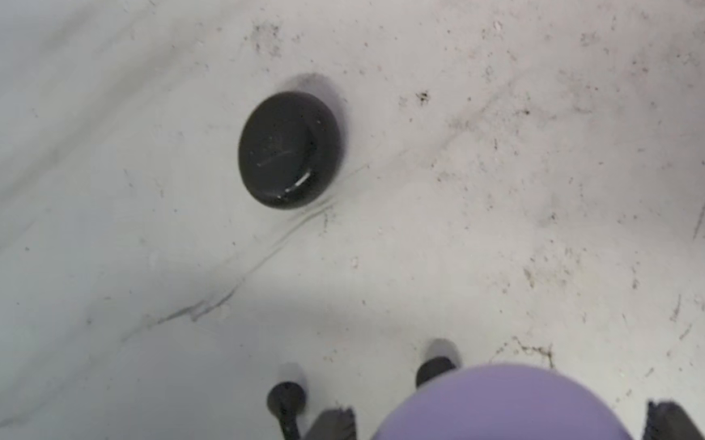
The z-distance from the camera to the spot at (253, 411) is 278 millimetres.
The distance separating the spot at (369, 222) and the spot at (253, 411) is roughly 96 millimetres.
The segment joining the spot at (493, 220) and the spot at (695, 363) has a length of 85 millimetres.
